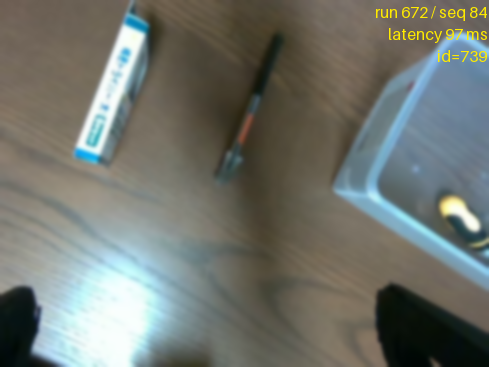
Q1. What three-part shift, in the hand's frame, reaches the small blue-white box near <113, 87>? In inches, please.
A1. left by 3.5 inches, then up by 0.8 inches, then forward by 8.8 inches

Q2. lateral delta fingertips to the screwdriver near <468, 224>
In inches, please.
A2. right by 11.7 inches

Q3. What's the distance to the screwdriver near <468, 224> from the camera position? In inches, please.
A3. roughly 15.2 inches

